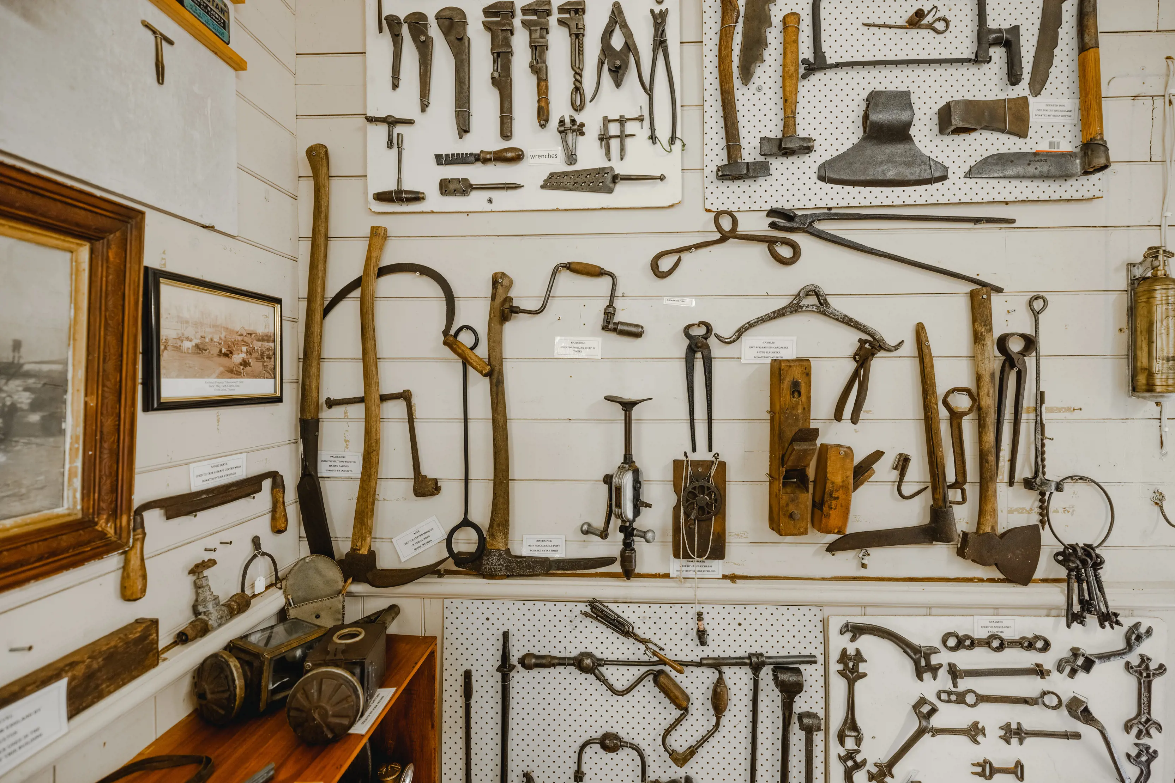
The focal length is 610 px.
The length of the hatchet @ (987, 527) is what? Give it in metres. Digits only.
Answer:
0.60
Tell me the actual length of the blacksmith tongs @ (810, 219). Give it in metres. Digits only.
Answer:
0.52
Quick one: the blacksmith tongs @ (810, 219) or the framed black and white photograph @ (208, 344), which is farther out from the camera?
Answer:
blacksmith tongs
